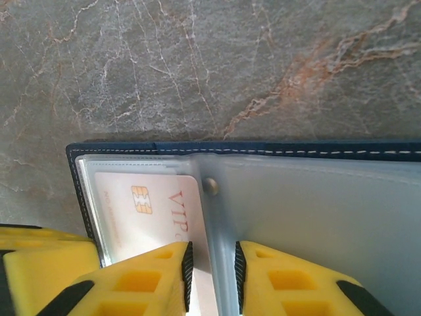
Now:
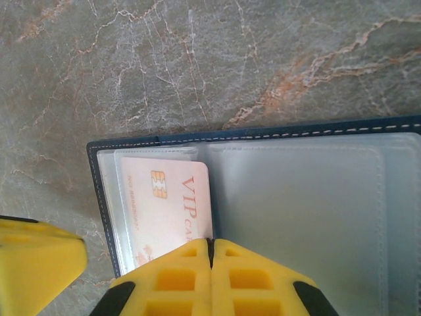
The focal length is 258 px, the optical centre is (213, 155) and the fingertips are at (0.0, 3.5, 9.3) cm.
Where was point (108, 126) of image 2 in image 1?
[94, 124]
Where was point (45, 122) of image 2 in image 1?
[18, 122]
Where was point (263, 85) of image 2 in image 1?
[279, 73]
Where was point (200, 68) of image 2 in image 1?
[202, 55]
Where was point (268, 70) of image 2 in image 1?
[284, 55]
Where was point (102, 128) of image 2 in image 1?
[86, 127]
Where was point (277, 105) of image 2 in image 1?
[296, 95]
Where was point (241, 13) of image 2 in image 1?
out of view
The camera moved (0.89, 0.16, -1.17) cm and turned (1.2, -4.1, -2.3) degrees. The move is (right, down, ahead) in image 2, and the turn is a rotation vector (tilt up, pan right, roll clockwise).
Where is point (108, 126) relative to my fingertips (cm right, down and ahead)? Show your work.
Match in image 1: (94, 124)
Lens distortion: small
With the camera's turn undone = (94, 124) rotated by (-1.2, 4.1, 2.3) degrees = (117, 126)
Parallax in x = 117 − 108 = 9 px, too small to triangulate
Depth by eye ≈ 13.6 cm
Right of the camera = (x − centre x) × depth ÷ focal length = (108 − 213) × 13.6 ÷ 258 = -5.5 cm
Down from the camera = (y − centre y) × depth ÷ focal length = (126 − 155) × 13.6 ÷ 258 = -1.5 cm
Offset = (right, down, depth) − fingertips = (-5.5, -1.5, 13.6) − (0.0, 3.5, 9.3) = (-5.5, -5.0, 4.3) cm
Is that point where the fingertips would close? no
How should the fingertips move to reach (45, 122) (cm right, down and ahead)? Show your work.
Match in image 1: (18, 122)
Lens distortion: small
With the camera's turn undone = (18, 122) rotated by (-1.2, 4.1, 2.3) degrees = (47, 122)
Parallax in x = 47 − 45 = 2 px, too small to triangulate
Depth by eye ≈ 17.4 cm
Right of the camera = (x − centre x) × depth ÷ focal length = (45 − 213) × 17.4 ÷ 258 = -11.3 cm
Down from the camera = (y − centre y) × depth ÷ focal length = (122 − 155) × 17.4 ÷ 258 = -2.2 cm
Offset = (right, down, depth) − fingertips = (-11.3, -2.2, 17.4) − (0.0, 3.5, 9.3) = (-11.3, -5.7, 8.1) cm
Is that point where the fingertips would close? no
